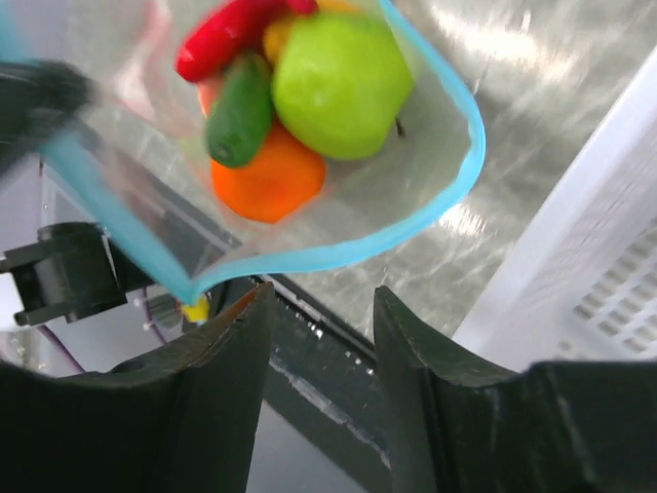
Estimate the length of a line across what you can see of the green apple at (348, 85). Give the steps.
Physical size: about 6.7 cm
Edge pixels: (283, 53), (398, 110)
Size in the image = sqrt((398 - 283)^2 + (110 - 53)^2) = 128 px
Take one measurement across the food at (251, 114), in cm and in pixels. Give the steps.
Physical size: about 2.9 cm
Edge pixels: (218, 101), (271, 122)
Size in the image = sqrt((271 - 218)^2 + (122 - 101)^2) = 57 px
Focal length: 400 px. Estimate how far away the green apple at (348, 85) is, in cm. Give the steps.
Distance = focal length * physical size / size in the image = 400 * 6.7 / 128 = 20.9 cm
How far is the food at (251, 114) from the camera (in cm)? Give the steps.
Distance = focal length * physical size / size in the image = 400 * 2.9 / 57 = 20.4 cm
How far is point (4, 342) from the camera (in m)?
0.867
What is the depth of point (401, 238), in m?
0.180
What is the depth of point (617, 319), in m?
0.240
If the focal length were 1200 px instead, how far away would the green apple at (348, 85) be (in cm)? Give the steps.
Distance = focal length * physical size / size in the image = 1200 * 6.7 / 128 = 62.8 cm
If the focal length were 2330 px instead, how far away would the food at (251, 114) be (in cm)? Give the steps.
Distance = focal length * physical size / size in the image = 2330 * 2.9 / 57 = 118.5 cm
